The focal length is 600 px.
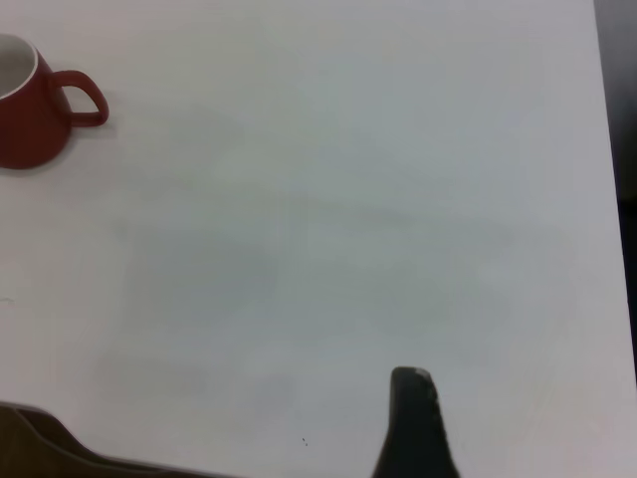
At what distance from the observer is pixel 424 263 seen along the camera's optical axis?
516 mm

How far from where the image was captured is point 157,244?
0.516m

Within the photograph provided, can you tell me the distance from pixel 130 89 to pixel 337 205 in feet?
0.776

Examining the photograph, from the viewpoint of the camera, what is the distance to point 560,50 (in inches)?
25.08

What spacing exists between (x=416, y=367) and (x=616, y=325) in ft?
0.558

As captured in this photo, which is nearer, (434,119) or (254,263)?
(254,263)

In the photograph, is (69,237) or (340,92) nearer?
(69,237)

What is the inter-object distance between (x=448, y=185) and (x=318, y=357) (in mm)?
202

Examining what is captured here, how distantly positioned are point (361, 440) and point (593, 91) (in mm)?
420

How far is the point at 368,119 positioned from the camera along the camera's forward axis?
586mm

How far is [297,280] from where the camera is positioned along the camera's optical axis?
0.505 metres

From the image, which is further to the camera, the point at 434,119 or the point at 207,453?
the point at 434,119

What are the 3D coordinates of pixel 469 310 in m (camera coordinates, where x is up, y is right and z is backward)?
(-0.054, 0.128, -0.498)

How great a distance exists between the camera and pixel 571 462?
445 millimetres

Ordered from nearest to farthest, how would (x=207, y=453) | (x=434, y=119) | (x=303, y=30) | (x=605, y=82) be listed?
(x=207, y=453)
(x=434, y=119)
(x=303, y=30)
(x=605, y=82)

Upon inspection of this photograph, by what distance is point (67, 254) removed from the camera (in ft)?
1.670

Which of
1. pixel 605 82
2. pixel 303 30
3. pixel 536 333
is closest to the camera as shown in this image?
pixel 536 333

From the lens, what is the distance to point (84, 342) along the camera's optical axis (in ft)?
1.556

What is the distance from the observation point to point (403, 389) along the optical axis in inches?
4.48

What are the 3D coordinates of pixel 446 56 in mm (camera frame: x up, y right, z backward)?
(194, 137, -628)

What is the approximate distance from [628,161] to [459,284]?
0.350m

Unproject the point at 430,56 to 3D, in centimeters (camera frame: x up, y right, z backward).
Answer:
(19.4, 12.1, -62.7)

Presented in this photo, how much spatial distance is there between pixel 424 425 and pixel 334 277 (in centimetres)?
40.6
